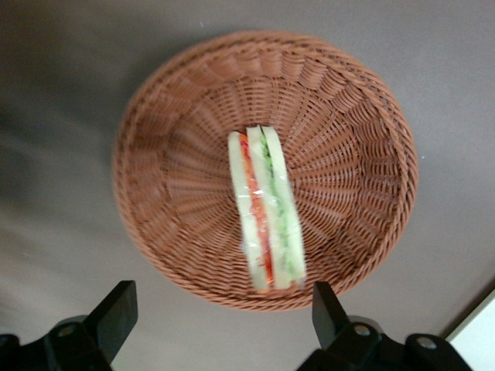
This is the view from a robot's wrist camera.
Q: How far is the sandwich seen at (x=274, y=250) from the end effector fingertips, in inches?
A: ~3.7 inches
